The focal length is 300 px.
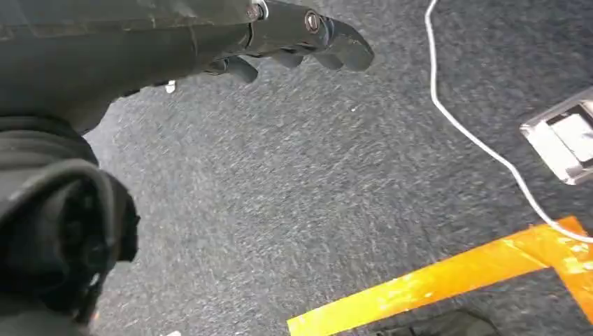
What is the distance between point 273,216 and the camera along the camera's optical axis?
2.459ft

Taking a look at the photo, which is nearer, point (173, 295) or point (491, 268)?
point (491, 268)

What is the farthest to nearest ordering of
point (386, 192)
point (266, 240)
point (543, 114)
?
point (266, 240), point (386, 192), point (543, 114)

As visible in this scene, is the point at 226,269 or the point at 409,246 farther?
the point at 226,269

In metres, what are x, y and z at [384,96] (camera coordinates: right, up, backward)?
(0.171, 0.151, -0.618)

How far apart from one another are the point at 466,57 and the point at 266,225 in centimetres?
56.4

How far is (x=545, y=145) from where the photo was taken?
1.514 ft

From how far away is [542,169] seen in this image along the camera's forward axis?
461 mm

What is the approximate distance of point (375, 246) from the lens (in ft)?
1.959

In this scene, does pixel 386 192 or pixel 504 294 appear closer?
pixel 504 294

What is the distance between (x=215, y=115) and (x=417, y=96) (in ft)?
1.893

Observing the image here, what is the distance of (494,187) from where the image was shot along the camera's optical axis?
1.619ft

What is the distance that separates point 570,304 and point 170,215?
39.00 inches

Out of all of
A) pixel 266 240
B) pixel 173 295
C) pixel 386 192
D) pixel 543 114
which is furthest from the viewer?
pixel 173 295

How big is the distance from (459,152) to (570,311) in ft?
0.910

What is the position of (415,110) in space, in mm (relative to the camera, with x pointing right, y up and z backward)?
(221, 115, -579)

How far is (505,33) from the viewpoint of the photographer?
509 mm

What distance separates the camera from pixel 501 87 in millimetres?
504

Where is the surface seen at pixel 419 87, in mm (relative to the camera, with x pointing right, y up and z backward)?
(229, 159, -579)

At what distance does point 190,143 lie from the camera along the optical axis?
950 mm

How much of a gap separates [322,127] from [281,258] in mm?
328

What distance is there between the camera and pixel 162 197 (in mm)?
1011

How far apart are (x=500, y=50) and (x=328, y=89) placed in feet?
1.101
